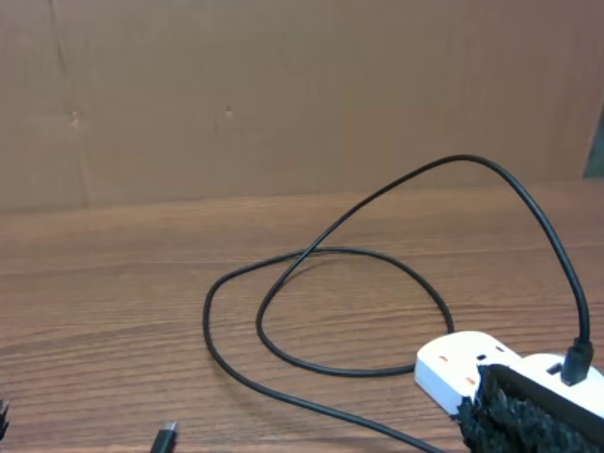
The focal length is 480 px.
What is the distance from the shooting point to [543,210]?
0.62 m

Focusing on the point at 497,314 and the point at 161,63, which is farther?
the point at 161,63

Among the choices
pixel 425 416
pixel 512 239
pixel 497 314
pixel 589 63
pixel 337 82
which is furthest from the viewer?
pixel 589 63

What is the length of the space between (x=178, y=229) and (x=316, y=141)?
21.3 cm

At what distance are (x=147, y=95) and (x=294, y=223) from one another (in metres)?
0.24

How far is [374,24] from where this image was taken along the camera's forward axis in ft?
1.90

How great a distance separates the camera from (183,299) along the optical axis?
1.435ft

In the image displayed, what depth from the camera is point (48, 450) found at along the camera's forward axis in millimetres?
291

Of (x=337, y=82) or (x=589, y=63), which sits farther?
(x=589, y=63)

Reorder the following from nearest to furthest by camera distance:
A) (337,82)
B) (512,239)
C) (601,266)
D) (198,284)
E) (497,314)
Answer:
1. (497,314)
2. (198,284)
3. (601,266)
4. (512,239)
5. (337,82)

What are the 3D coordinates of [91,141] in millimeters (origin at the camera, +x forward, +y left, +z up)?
(586, 270, 108)

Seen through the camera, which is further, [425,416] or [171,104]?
[171,104]

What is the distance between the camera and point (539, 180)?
704 mm

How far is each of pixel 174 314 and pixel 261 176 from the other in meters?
0.27

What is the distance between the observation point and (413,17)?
22.96 inches

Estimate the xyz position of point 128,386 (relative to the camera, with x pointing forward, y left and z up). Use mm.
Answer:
(342, 127, -117)

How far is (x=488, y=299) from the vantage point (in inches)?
17.73

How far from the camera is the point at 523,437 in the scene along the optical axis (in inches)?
3.38

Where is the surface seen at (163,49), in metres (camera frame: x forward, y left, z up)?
(0.554, 0.165, 0.212)

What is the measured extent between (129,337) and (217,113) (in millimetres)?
316

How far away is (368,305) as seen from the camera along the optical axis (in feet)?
1.43

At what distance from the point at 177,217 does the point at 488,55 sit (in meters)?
0.43

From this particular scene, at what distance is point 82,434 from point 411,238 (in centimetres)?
37.8
